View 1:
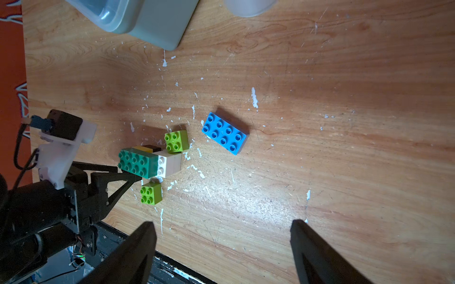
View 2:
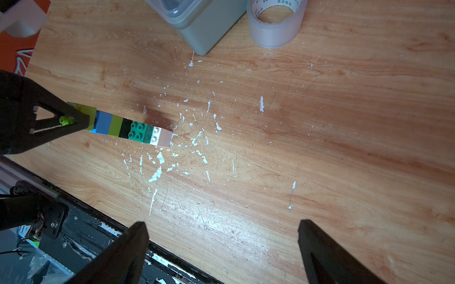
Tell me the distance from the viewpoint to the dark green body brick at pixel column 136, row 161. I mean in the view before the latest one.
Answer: 24.7 centimetres
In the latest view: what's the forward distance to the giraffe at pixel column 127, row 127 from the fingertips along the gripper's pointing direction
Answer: 19.1 centimetres
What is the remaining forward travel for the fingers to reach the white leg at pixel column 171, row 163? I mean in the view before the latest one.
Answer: 15.6 centimetres
